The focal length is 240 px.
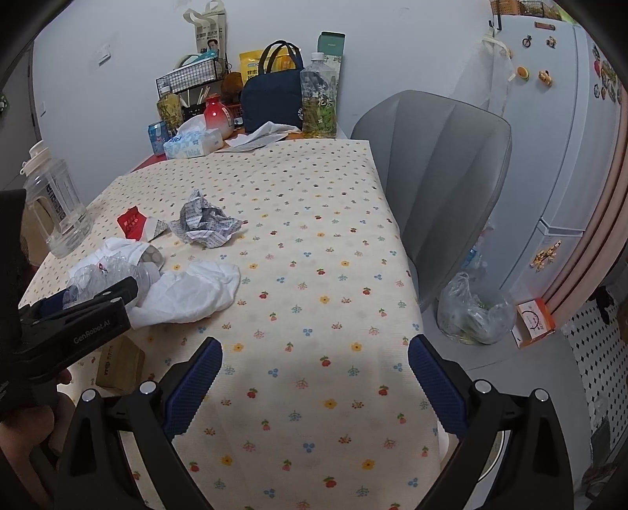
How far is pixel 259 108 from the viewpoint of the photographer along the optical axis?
0.534 metres

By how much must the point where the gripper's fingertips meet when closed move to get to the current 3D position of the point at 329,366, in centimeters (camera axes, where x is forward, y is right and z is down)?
(3.1, 1.0, 3.2)

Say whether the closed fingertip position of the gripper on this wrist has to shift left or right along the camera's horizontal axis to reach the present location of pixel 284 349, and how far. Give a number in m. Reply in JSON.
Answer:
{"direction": "left", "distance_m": 0.023}

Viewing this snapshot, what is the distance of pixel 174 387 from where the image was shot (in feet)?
0.220

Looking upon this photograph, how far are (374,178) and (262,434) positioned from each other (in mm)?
389

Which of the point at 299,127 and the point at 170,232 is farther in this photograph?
the point at 299,127

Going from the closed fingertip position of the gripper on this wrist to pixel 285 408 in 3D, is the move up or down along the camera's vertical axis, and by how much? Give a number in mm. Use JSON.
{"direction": "down", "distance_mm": 55}

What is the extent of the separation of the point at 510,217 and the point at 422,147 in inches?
23.36

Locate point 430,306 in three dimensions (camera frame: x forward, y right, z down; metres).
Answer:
(1.037, 0.552, 0.179)

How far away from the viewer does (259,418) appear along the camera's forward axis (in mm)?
134

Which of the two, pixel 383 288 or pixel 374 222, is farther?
pixel 374 222

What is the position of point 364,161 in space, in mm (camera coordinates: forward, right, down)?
(432, 99, -211)

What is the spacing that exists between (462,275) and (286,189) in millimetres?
844

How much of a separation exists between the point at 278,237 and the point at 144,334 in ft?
0.568

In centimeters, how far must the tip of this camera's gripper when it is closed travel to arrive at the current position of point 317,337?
5.0

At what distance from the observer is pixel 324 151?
1.473ft

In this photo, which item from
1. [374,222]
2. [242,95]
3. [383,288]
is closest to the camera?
[383,288]

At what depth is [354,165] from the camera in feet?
1.333

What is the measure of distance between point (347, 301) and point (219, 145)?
1.763ft

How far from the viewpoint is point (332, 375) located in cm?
15.6

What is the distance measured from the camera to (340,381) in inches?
5.98

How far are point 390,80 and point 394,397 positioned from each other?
1.043 metres

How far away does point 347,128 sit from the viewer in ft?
2.858

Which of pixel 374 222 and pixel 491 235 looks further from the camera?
pixel 491 235

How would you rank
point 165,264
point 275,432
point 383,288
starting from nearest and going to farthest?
point 275,432, point 383,288, point 165,264

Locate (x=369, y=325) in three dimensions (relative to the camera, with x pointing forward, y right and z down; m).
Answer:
(0.183, 0.044, 0.044)

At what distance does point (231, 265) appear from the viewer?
221mm
